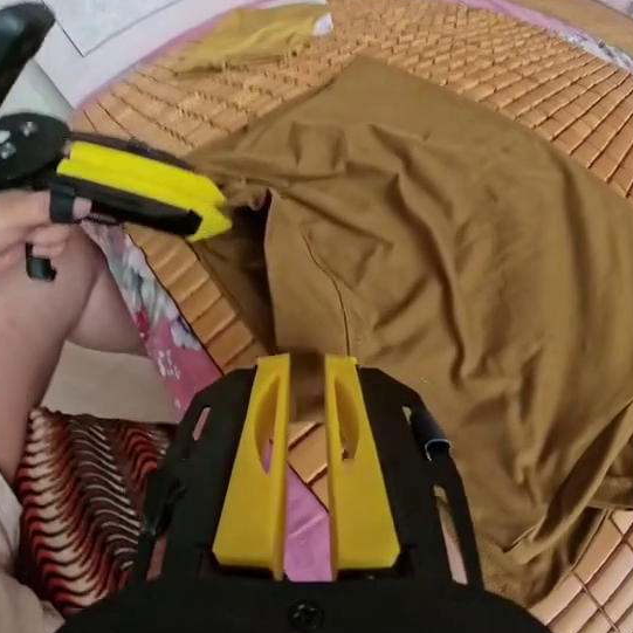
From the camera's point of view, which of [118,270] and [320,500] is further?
[118,270]

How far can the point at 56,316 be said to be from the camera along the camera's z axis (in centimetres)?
34.1

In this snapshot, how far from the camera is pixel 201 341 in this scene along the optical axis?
0.810ft

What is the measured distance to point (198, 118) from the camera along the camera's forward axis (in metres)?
0.413

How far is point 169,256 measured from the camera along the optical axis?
29.3 centimetres

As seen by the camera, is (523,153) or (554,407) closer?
(554,407)

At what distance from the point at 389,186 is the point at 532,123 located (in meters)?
0.224

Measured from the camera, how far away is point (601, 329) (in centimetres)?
18.7

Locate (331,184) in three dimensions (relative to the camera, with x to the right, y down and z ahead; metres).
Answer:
(0.014, -0.120, 0.286)

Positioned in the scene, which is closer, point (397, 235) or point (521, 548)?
point (521, 548)

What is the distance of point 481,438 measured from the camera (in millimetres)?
172

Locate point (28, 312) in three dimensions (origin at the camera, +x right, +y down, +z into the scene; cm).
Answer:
(-33.2, -1.5, 29.3)

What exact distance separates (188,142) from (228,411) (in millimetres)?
420

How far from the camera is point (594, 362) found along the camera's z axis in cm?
17.9

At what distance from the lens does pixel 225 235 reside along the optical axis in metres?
0.284

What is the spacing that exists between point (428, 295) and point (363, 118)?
0.221 m

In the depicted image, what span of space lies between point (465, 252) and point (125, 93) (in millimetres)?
813

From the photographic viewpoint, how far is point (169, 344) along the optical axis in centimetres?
27.0

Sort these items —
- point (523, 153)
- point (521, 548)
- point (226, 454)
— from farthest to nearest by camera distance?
point (523, 153) → point (521, 548) → point (226, 454)

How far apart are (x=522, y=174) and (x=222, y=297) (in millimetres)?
285

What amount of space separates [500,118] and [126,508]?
22.19 inches

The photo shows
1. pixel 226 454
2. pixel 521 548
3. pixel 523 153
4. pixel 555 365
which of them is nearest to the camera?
pixel 226 454

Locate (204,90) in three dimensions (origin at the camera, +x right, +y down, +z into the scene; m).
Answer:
(-0.181, -0.379, 0.461)
